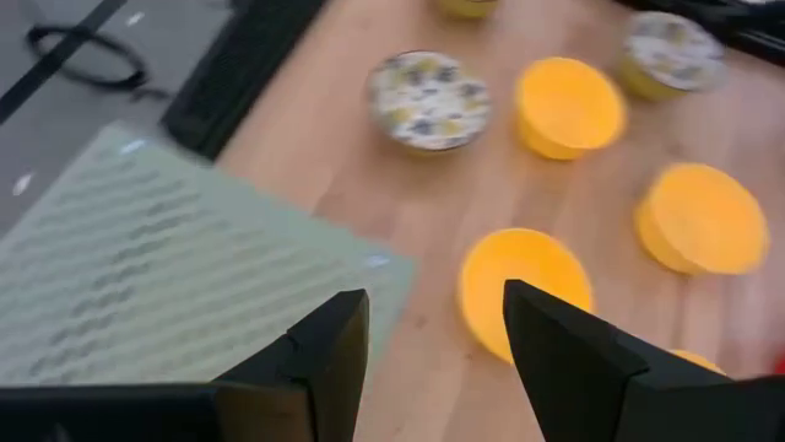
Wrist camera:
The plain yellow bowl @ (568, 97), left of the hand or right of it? Right, no doubt.
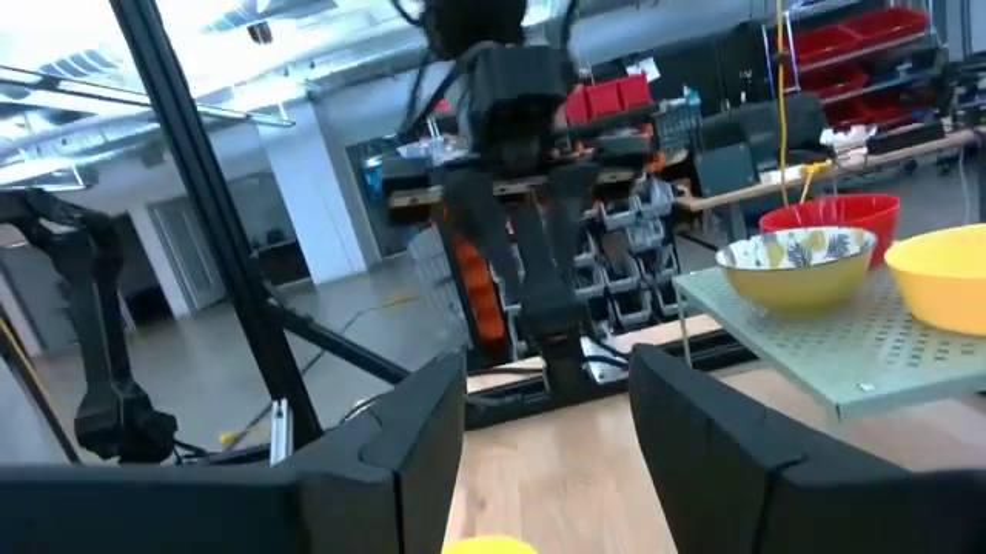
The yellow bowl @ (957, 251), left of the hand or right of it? Right, no doubt.
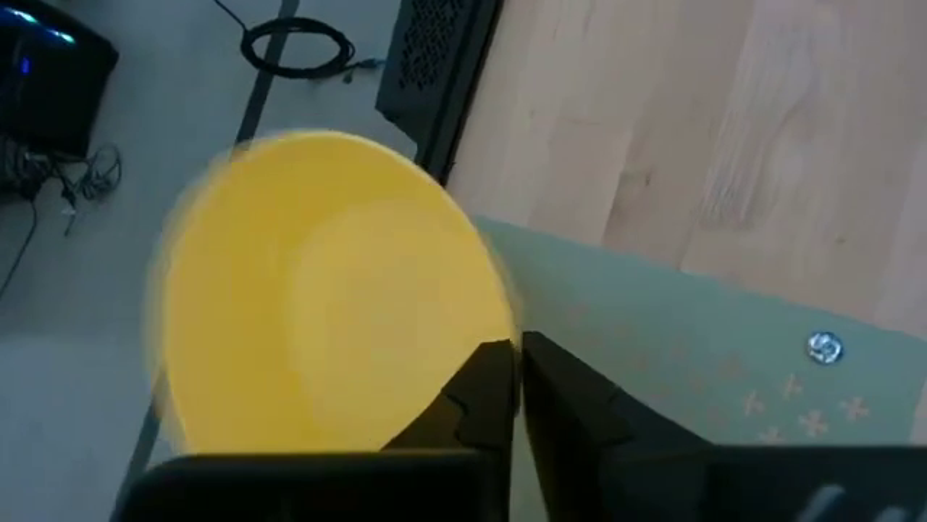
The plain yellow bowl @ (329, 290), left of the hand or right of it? Left, no doubt.
